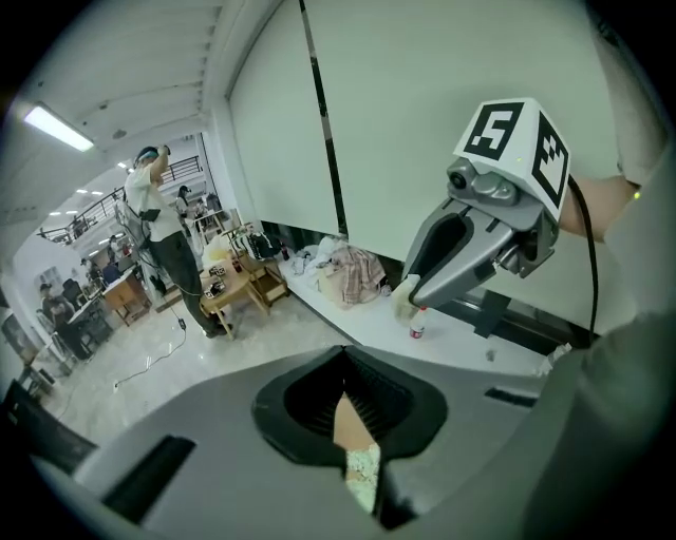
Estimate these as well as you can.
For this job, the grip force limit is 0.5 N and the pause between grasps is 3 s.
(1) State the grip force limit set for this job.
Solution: 0.5 N
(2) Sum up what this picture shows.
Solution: It shows a busy indoor workspace seen past a grey gripper, with a second marker-topped gripper held near a white surface.
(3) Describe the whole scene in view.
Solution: A wide fisheye view shows a large indoor room with a shiny pale floor, where several people stand or sit among tables in the background. A grey gripper with black-rimmed jaws fills the bottom of the view, and another gripper carrying a white block with black square markers is held out on the right. Behind them are pale blinds and a white surface with a heap of cloth and a bottle on it.
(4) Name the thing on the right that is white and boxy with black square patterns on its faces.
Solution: It is a marker block mounted on top of a gripper.
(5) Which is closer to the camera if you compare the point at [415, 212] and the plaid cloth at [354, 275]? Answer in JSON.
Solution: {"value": "point at [415, 212]"}
